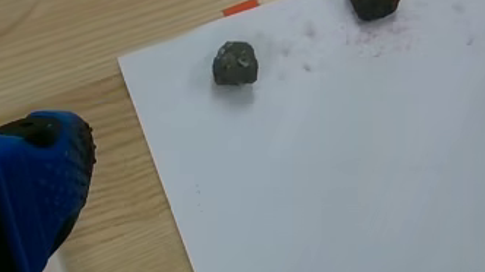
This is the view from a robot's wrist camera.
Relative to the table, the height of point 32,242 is 17 centimeters.
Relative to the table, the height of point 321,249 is 0 centimeters.
